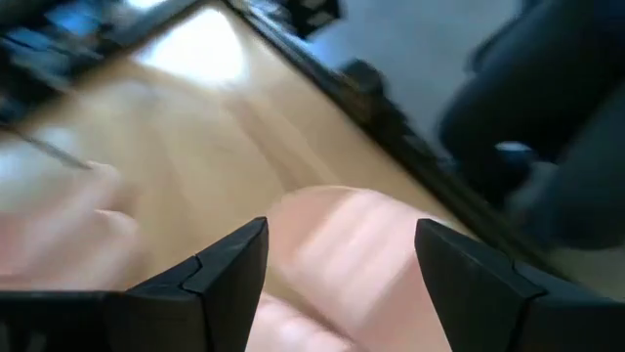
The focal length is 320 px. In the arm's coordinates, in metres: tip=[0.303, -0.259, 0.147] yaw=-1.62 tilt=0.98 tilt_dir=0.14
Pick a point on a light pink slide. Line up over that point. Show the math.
Light pink slide: at (342, 229)
Going straight down, the gripper lands at: (380, 306)
Offset right in the image ≈ -0.022 m
Offset up in the image ≈ 0.059 m
Image right, in the arm's axes = (cos(yaw), sin(yaw)) = (cos(-1.62), sin(-1.62)) = (-0.049, -0.999)
Image up, in the arm's axes = (-sin(yaw), cos(yaw)) = (0.999, -0.049)
Move = offset right * image right + offset up * image up = -0.022 * (-0.049, -0.999) + 0.059 * (0.999, -0.049) = (0.060, 0.019) m
Target = tip + move = (0.303, -0.259) + (0.060, 0.019) = (0.363, -0.240) m
Length of the move = sqrt(0.060^2 + 0.019^2) = 0.063 m
Lined up before the move (within 0.02 m)? 0.063 >= 0.02, so no
